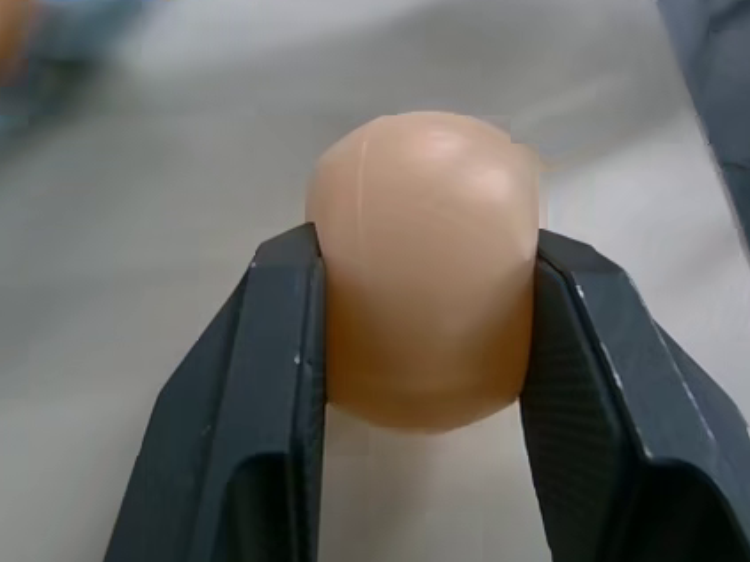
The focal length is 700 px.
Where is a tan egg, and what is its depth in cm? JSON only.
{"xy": [422, 208], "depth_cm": 8.3}
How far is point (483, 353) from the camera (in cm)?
8.0
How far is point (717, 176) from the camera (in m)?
0.173
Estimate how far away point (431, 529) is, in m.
0.086
